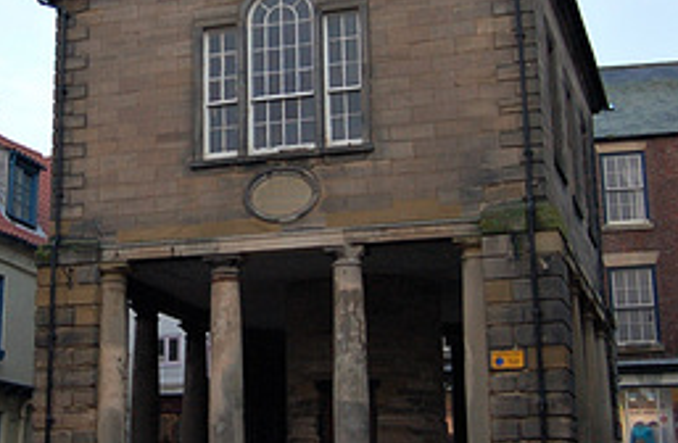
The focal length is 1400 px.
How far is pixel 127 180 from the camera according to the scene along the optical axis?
22270 mm

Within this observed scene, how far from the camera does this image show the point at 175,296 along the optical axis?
25.5 meters

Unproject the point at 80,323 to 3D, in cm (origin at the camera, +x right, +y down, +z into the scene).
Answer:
(-407, 161, 2196)

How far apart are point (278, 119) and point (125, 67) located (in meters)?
2.85

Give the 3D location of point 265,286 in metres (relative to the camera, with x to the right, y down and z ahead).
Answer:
(-1.36, 1.18, 25.84)

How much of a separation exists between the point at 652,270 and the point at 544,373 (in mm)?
18568

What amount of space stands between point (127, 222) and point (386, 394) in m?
5.73

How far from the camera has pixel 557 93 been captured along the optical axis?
79.0ft

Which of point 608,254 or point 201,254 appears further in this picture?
point 608,254

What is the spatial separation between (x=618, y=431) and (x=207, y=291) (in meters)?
14.9

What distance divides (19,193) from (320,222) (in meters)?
13.0

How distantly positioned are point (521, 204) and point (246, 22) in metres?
5.33

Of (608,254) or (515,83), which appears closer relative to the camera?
(515,83)

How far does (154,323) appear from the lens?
25.1 metres

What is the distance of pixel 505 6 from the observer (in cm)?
2122

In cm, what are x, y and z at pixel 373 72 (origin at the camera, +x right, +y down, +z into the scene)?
(52, -228, 2150)

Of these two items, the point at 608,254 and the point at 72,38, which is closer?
the point at 72,38

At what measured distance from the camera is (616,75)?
137 feet

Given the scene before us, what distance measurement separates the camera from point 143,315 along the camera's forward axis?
24923 millimetres

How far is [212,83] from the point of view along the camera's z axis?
880 inches

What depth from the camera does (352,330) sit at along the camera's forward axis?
2071cm
